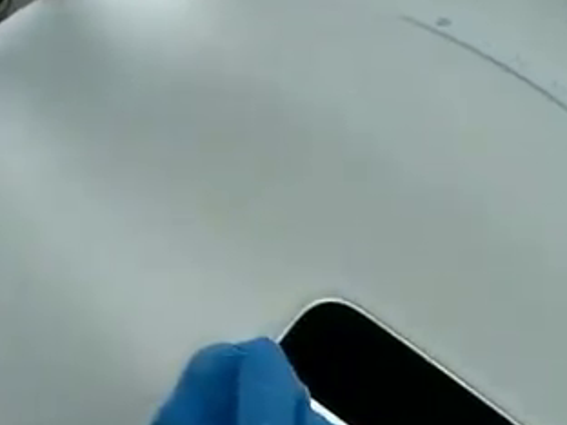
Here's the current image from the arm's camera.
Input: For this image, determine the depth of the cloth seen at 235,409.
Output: I'd estimate 10.5 centimeters.
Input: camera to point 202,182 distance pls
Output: Close to 19.7 centimeters.
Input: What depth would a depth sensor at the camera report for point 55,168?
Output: Its depth is about 20.8 centimeters.
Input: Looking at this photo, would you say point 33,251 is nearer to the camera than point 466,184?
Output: yes
